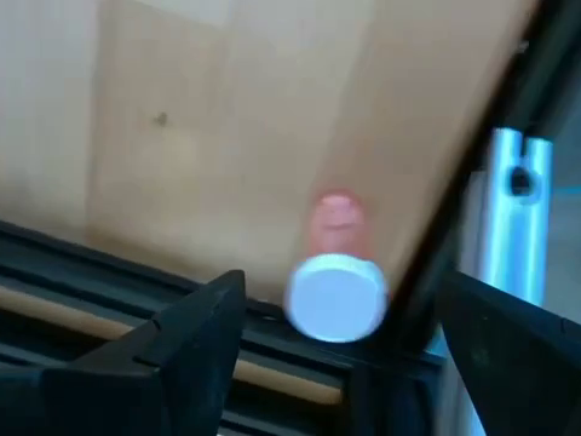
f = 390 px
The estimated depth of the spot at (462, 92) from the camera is 14 cm.
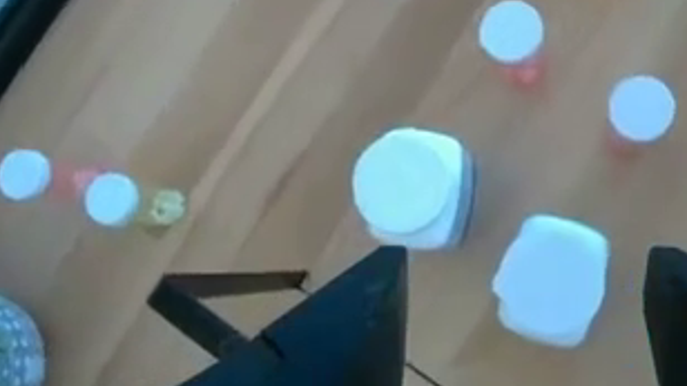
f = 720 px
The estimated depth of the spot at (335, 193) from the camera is 43 cm.
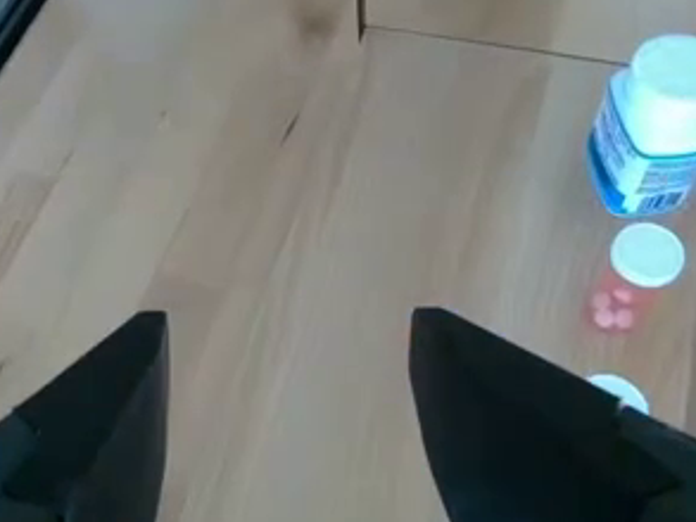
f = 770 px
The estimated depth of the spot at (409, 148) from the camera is 44 cm.
